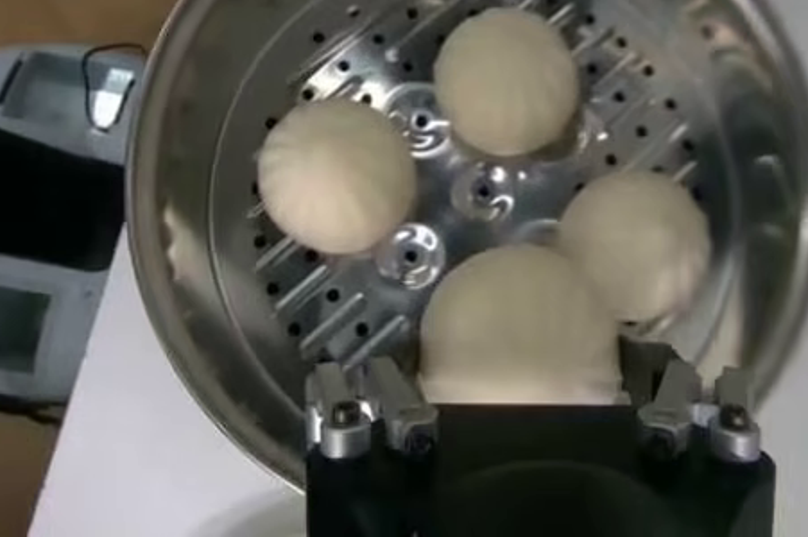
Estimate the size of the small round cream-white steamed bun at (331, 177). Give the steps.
Physical size ~ 7.3 cm
Opposite edges: (258, 177), (414, 177)
Apparent size = 414 - 258 = 156 px
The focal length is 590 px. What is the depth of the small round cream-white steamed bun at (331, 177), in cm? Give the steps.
Depth = focal length * physical size / apparent size = 590 * 7.3 / 156 = 27.6 cm
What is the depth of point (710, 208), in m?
0.309
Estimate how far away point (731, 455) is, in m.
0.144
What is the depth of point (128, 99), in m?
0.989
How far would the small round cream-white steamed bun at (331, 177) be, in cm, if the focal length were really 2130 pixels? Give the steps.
Depth = focal length * physical size / apparent size = 2130 * 7.3 / 156 = 99.7 cm
